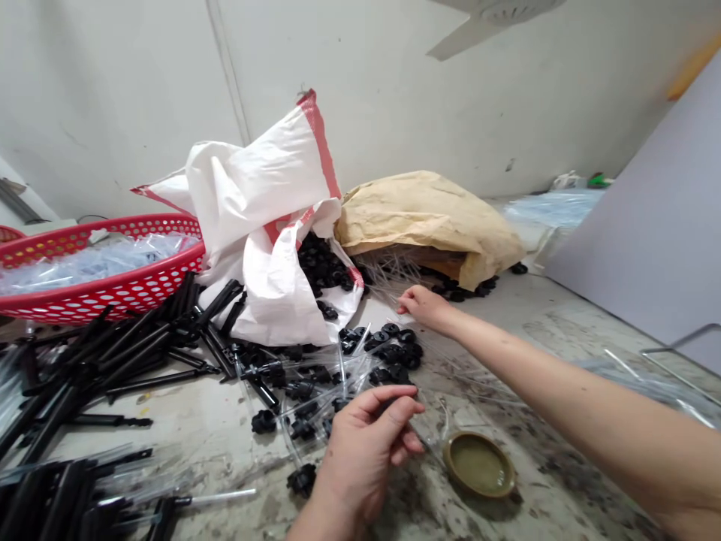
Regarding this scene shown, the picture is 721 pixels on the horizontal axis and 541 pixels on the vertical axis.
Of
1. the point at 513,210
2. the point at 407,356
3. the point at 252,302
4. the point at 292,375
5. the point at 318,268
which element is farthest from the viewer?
the point at 513,210

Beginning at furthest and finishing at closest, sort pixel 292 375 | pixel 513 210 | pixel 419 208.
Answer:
pixel 513 210, pixel 419 208, pixel 292 375

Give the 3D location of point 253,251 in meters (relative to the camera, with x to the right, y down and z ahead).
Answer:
(-0.168, -0.039, 0.353)

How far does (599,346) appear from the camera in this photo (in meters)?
0.438

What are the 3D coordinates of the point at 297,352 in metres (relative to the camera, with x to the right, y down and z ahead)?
(-0.086, 0.148, 0.313)

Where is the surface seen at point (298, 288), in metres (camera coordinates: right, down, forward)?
(-0.073, 0.028, 0.270)

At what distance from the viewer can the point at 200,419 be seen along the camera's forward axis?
0.871 ft

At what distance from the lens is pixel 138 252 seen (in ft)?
1.555

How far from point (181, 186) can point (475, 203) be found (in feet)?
2.108

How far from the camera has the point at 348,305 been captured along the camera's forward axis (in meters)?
0.432

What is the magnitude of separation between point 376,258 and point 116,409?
533 mm

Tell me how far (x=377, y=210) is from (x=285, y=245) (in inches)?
10.56

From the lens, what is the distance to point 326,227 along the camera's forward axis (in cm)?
50.4

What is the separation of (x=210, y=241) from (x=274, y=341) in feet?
0.833

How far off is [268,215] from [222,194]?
0.085 meters

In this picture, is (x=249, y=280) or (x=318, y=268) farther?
(x=318, y=268)

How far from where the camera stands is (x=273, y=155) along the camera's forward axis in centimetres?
35.6

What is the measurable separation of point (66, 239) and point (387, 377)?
0.807 m

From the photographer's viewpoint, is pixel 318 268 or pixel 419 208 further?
pixel 419 208

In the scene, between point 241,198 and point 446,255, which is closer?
point 241,198

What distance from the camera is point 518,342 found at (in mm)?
269

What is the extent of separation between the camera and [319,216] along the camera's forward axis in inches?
20.55

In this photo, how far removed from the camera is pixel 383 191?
60.0cm
